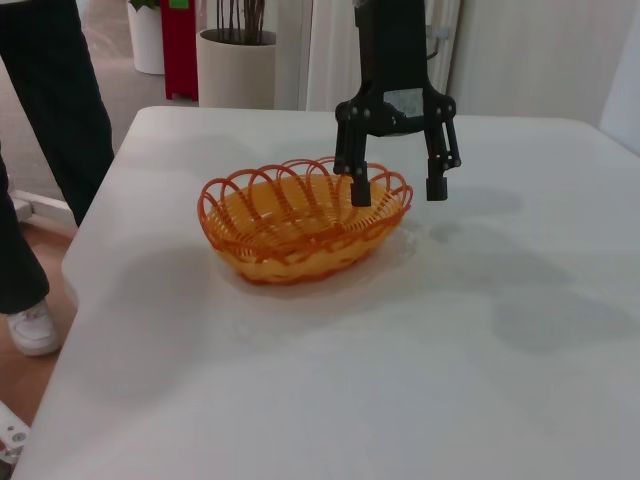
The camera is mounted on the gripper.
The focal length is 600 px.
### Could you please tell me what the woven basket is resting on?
A white table

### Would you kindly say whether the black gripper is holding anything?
No, the gripper's jaws are open and nothing is held between them.

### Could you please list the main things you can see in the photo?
I can see an orange basket, a white table, a black gripper, plant pots, a red object in the background, and a person's dark-trousered legs with a white shoe.

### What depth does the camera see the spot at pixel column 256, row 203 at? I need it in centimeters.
The camera is 51.1 centimeters from the spot at pixel column 256, row 203.

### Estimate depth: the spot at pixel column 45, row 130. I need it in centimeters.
The depth is 125.2 centimeters.

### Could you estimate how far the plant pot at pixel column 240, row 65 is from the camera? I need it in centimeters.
I'd say 229.4 centimeters.

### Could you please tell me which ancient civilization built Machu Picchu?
The Inca

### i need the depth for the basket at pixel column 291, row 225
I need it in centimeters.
51.1 centimeters.

